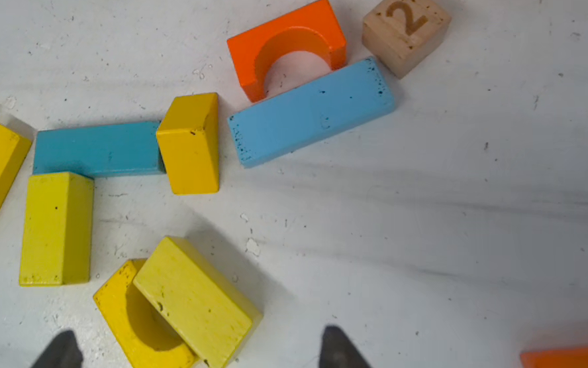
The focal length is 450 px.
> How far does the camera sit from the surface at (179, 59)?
277 millimeters.
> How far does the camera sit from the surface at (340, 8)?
270 millimeters.
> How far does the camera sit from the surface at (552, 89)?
253 millimeters.
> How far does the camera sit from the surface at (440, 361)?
243 millimeters.
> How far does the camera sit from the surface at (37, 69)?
289 millimeters.
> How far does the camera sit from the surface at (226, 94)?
271 millimeters.
